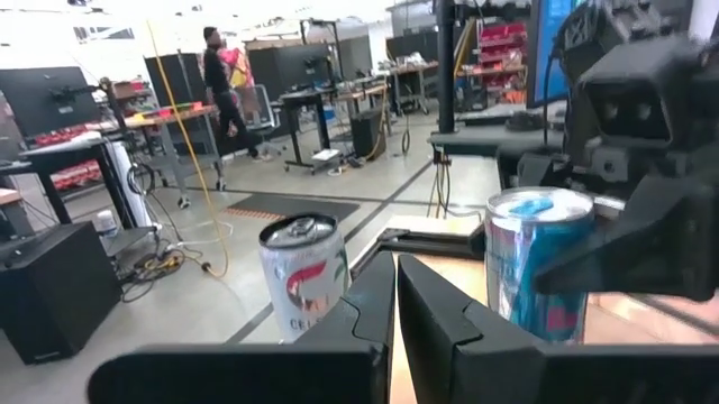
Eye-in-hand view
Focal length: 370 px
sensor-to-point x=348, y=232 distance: 2.86 m
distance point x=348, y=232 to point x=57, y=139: 2.23 m
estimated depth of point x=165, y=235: 3.29 m
